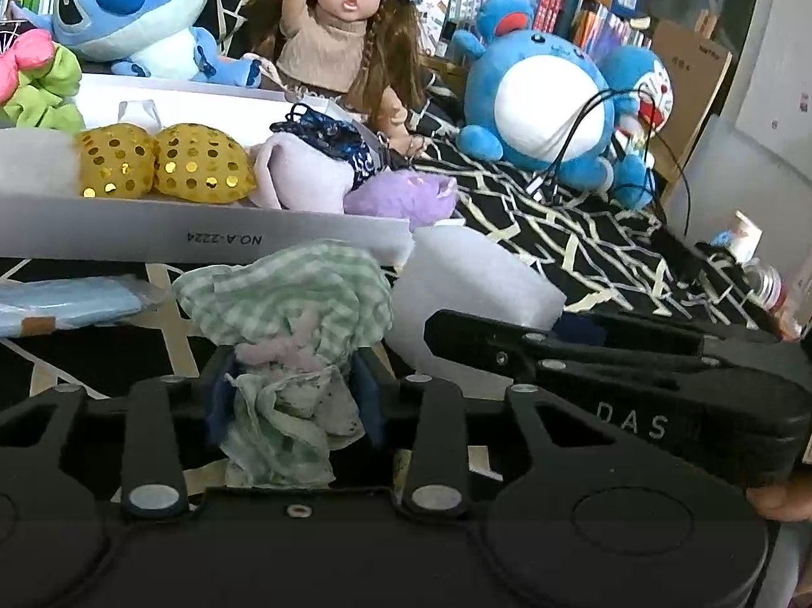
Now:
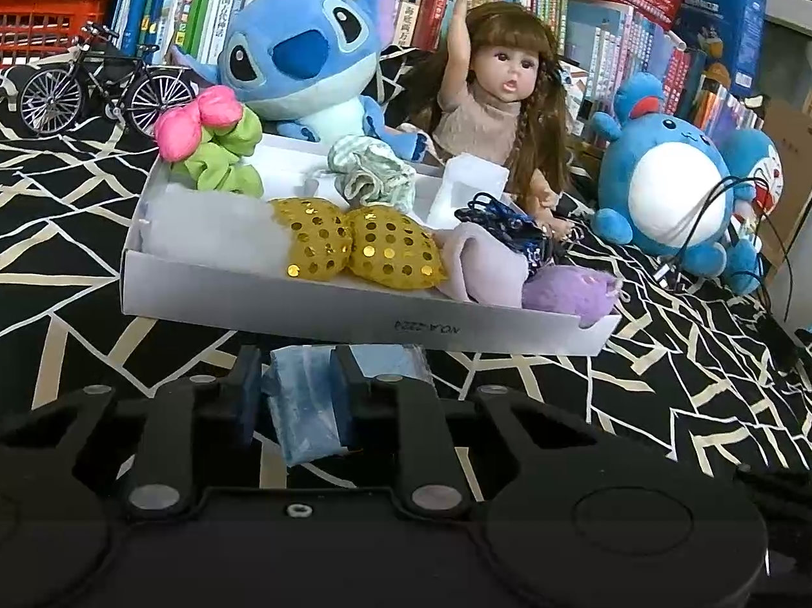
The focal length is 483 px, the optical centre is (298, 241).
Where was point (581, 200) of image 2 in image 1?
[447, 119]
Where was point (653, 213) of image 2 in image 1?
[522, 126]
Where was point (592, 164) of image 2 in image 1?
[457, 83]
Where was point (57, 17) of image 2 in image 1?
out of view
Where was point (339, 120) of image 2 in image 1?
[169, 52]
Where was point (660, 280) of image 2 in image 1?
[534, 194]
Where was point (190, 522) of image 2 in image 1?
on the gripper
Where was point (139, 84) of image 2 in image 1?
out of view
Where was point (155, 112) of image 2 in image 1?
out of view
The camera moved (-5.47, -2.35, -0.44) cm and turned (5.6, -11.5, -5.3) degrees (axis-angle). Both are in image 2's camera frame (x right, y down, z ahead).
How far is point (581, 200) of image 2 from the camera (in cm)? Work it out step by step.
Same point in image 1: (447, 119)
Lens distortion: too large to triangulate
Estimated depth ≈ 55.0 cm
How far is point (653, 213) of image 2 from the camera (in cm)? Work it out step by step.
Same point in image 1: (522, 126)
Lens distortion: too large to triangulate
Estimated depth ≈ 45.9 cm
